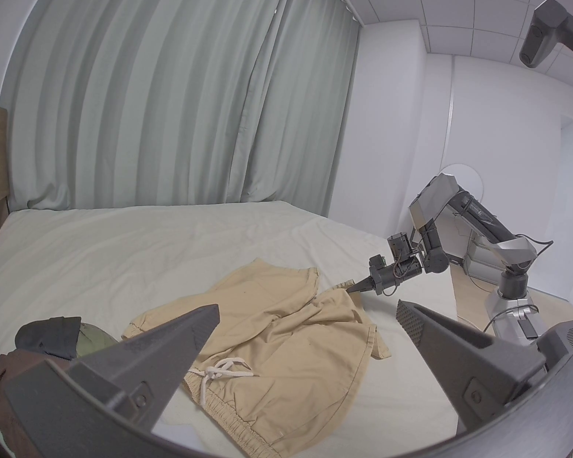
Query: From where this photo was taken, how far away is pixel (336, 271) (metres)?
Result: It's about 0.676 metres away.
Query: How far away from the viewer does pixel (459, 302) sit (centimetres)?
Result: Close to 124.6 centimetres.
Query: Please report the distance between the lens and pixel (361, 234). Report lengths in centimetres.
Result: 122.1 centimetres, roughly.
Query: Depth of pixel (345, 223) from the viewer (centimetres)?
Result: The depth is 227.8 centimetres.
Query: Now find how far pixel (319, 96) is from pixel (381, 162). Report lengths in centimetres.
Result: approx 100.4 centimetres
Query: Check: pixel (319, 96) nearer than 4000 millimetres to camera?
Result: Yes.
